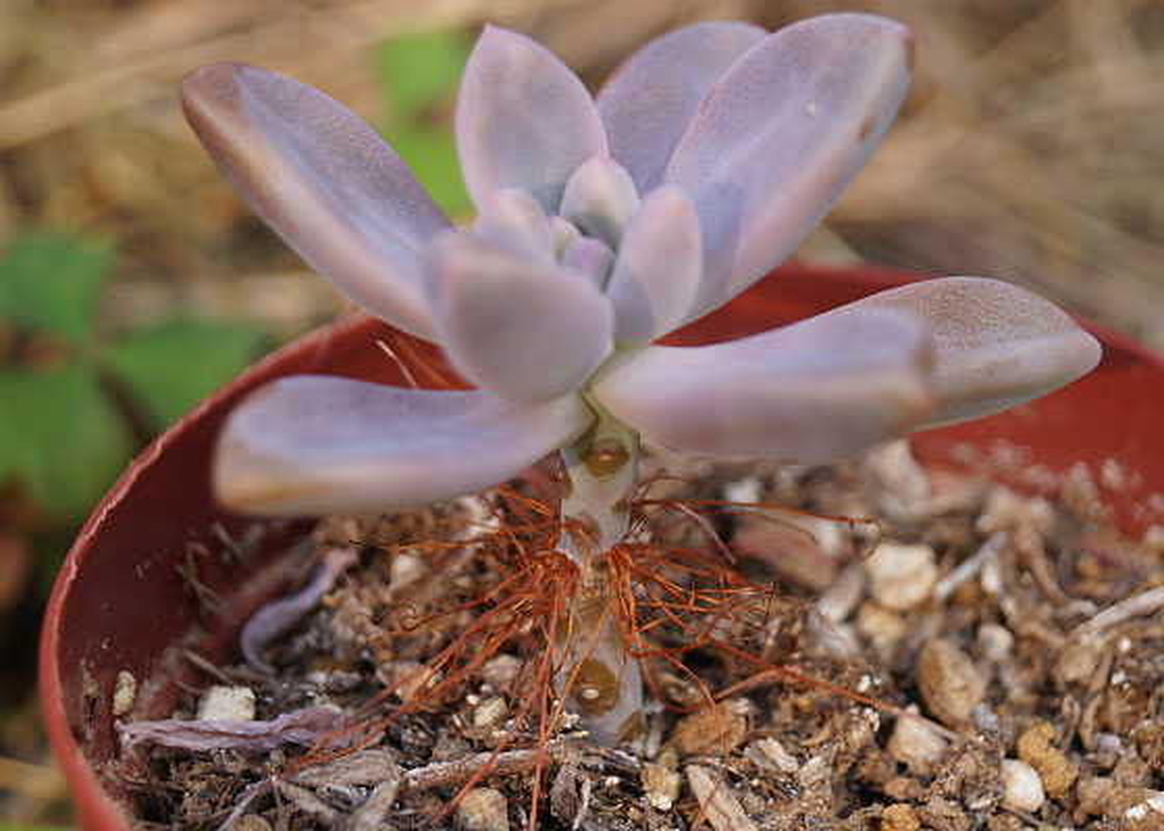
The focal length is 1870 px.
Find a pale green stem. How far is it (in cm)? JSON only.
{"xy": [593, 603], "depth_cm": 17.0}
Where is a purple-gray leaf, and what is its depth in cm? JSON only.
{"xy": [379, 447], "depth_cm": 14.1}
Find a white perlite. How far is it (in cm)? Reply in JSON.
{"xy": [901, 574], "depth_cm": 20.5}
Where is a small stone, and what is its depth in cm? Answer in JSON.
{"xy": [948, 682], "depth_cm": 18.8}
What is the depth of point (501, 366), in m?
0.144
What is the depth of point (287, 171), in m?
0.155
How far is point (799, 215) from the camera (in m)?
0.155
